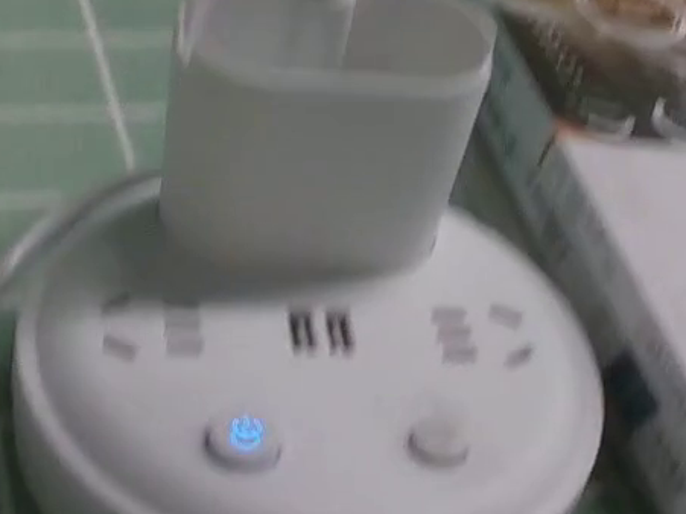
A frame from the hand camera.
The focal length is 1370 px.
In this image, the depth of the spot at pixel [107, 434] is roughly twenty-eight centimetres.
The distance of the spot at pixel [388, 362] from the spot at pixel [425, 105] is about six centimetres.
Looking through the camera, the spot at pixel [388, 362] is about thirty-one centimetres away.
